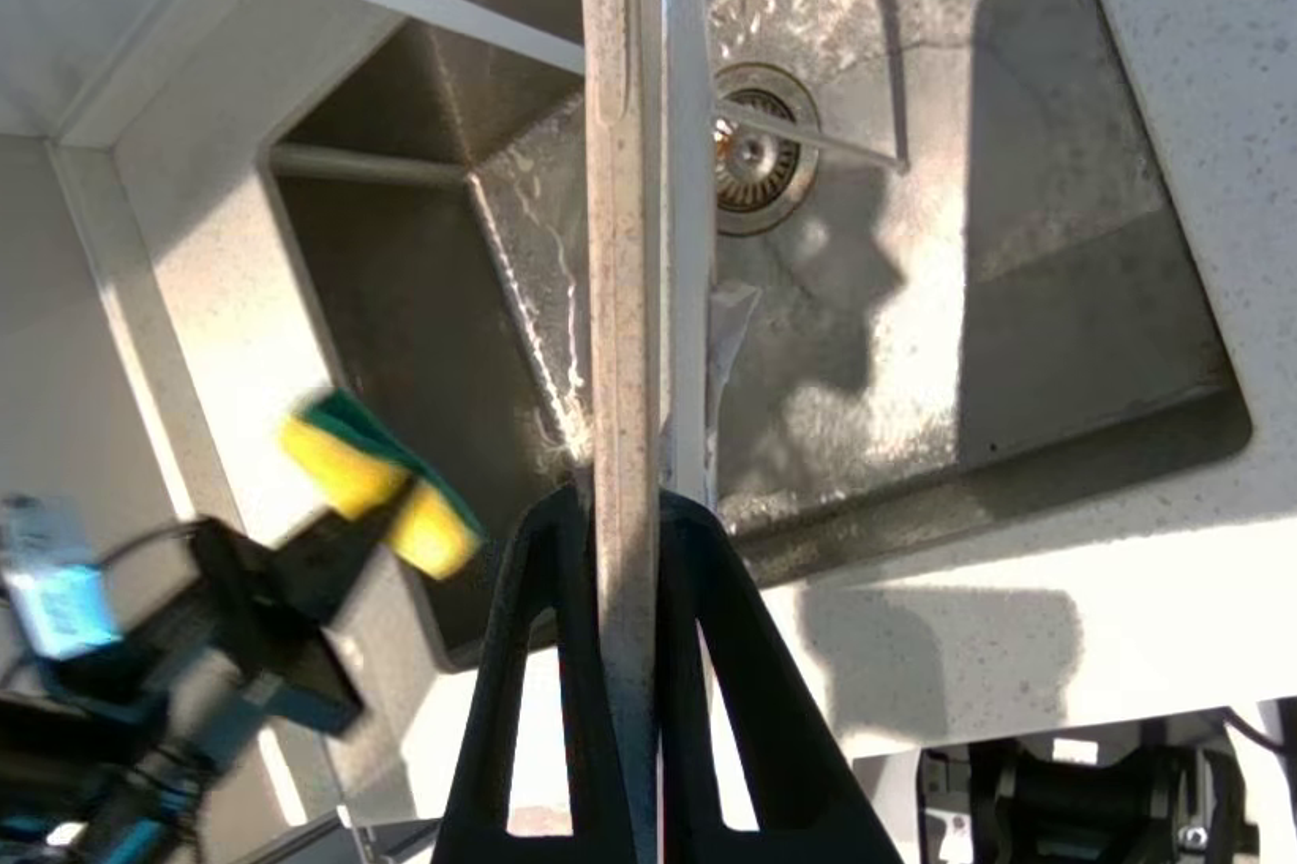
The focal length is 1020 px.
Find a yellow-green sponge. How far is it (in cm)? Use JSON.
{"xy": [349, 454], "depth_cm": 43.7}
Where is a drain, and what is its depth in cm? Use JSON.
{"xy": [763, 166], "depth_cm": 69.5}
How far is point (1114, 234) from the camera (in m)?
0.57
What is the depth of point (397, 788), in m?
0.81
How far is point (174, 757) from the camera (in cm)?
41.6
